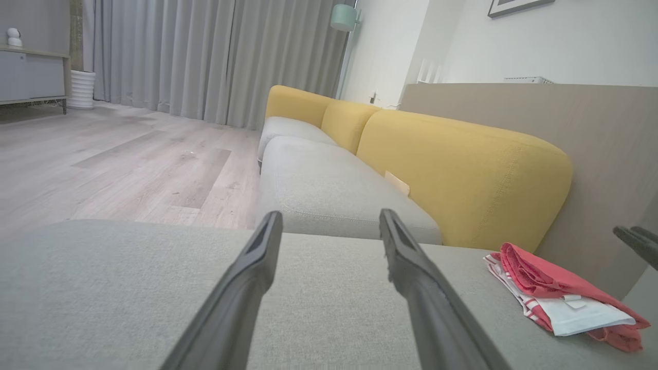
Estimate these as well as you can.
far object pixel (217, 102) vs pixel (56, 75) = pixel (217, 102)
camera-to-pixel (161, 123) distance = 8.8ft
camera-to-pixel (258, 355) distance = 0.8ft
distance from pixel (217, 102) to pixel (125, 85) = 3.6ft
range to pixel (125, 85) = 10.0ft
straight-line distance pixel (455, 85) to pixel (390, 296) = 4.6ft
farther item, pixel (390, 296) vs pixel (455, 85) = pixel (455, 85)
